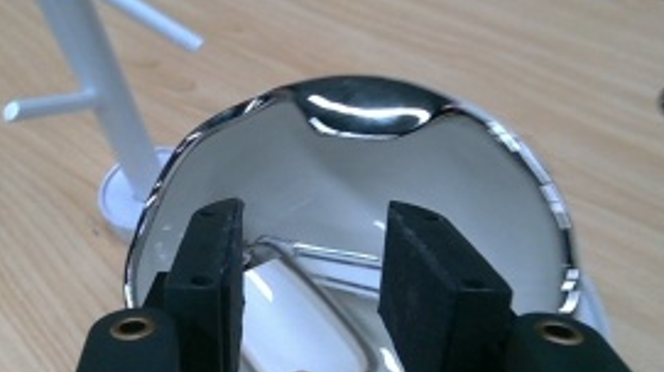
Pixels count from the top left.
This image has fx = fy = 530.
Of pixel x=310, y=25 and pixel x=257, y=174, pixel x=310, y=25 is lower.
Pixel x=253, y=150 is 0.089 m above the work surface.
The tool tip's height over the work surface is 0.128 m.
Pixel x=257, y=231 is 0.055 m above the work surface.
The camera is 0.224 m above the work surface.
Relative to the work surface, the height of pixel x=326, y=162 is 0.072 m.
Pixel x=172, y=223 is 0.080 m above the work surface.
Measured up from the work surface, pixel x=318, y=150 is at 0.079 m.
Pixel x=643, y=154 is 0.000 m above the work surface.
